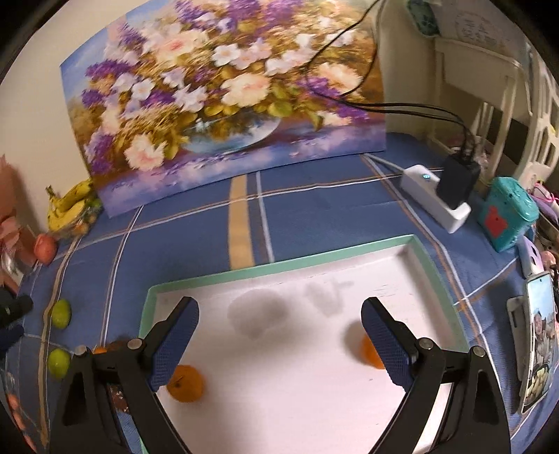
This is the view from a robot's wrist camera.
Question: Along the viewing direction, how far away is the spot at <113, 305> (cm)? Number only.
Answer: 21.9

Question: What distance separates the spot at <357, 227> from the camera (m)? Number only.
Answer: 0.246

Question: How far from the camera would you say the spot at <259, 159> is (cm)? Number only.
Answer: 34.2

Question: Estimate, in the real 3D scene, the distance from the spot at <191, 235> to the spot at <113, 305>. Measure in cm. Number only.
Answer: 15.5

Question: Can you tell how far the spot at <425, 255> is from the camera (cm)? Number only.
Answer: 17.7

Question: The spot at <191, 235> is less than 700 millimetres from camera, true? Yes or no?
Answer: Yes

